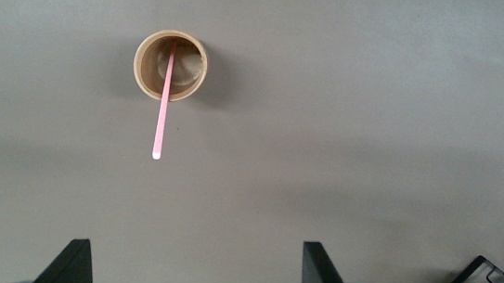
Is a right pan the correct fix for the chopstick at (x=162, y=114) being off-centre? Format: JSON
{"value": "no"}

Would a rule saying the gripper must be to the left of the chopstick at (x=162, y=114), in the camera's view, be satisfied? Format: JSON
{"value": "no"}

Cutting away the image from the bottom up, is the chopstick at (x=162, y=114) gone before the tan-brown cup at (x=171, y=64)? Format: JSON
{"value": "yes"}

